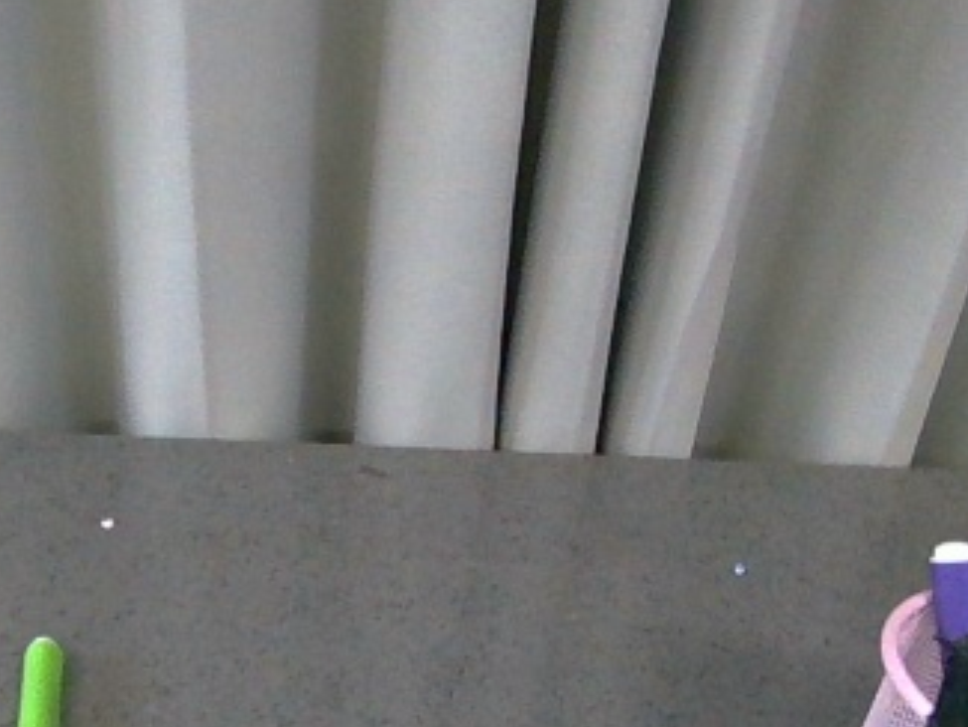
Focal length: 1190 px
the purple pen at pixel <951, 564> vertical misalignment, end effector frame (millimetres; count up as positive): -165
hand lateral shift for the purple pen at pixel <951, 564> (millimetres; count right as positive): +197
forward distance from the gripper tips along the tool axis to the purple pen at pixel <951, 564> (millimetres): 241
